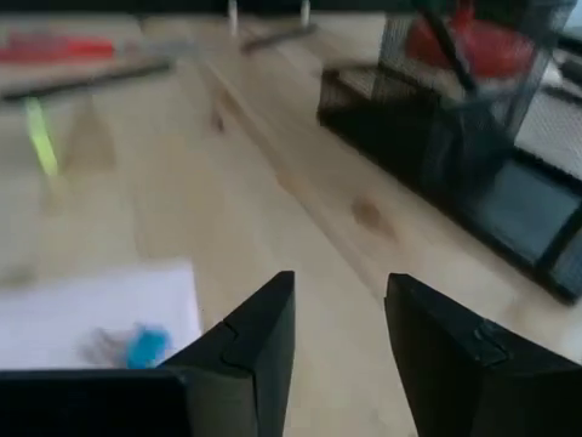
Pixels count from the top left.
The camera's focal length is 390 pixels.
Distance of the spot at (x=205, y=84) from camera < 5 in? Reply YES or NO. NO.
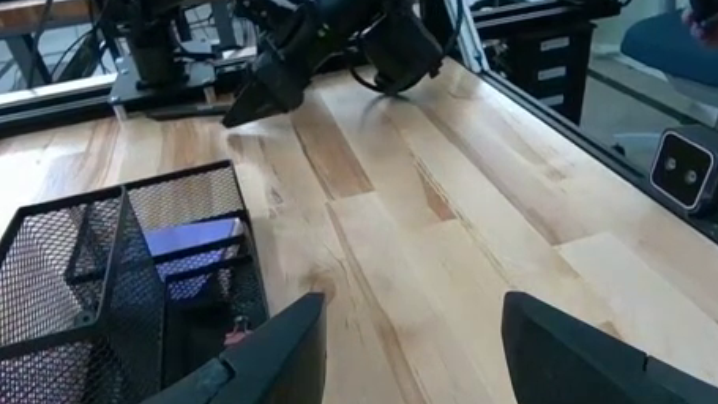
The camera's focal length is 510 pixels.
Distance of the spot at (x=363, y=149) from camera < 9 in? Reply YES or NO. NO.
